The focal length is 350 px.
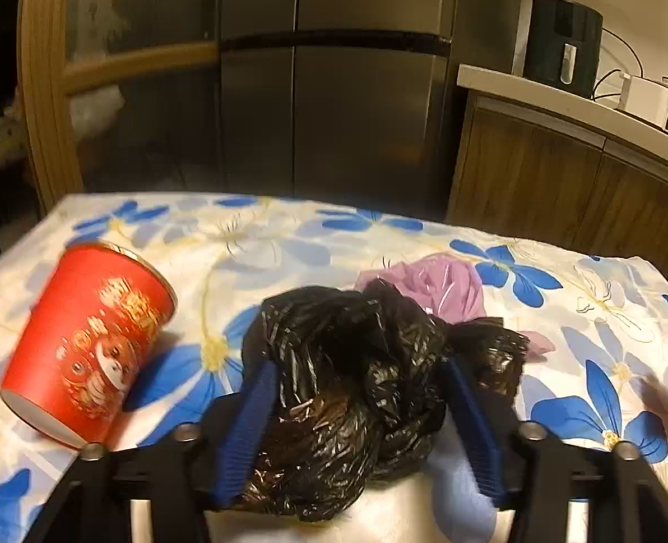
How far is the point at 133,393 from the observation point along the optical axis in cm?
14.3

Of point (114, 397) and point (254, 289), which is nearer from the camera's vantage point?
point (114, 397)

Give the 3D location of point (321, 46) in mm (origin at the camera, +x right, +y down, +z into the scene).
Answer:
(-36, -507, 663)

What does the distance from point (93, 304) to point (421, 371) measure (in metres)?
0.13

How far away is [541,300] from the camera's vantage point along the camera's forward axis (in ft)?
0.73

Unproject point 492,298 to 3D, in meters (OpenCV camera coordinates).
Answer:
(0.106, 0.018, 0.216)

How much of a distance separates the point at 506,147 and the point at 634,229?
339mm

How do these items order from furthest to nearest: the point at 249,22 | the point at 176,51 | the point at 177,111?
1. the point at 177,111
2. the point at 176,51
3. the point at 249,22

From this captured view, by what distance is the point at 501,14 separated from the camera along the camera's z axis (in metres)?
0.70

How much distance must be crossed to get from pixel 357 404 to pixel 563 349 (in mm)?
153

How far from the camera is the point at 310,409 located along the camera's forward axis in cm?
10.3

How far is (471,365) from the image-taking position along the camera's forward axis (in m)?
0.10

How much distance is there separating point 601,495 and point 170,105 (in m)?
1.23

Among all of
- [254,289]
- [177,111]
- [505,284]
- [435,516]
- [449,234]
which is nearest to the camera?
[435,516]

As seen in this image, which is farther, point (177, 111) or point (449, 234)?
point (177, 111)

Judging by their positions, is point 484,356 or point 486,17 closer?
point 484,356

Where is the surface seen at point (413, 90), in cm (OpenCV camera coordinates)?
(15.0, -35.4, 59.7)

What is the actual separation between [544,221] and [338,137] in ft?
1.66

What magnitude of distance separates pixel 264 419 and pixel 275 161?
0.92 metres

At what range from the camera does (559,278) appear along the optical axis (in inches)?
10.18

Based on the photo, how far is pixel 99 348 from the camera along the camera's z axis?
112mm

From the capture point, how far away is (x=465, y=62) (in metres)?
0.64

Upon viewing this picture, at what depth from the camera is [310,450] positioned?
94mm
